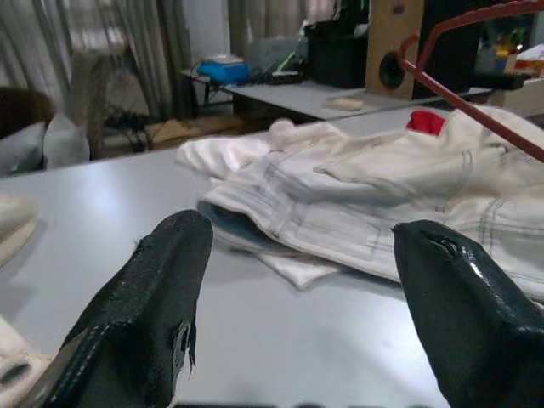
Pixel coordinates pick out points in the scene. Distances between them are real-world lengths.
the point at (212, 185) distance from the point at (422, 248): 488 mm
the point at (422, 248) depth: 84 mm
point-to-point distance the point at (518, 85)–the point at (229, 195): 1135 mm
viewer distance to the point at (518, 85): 1072 mm
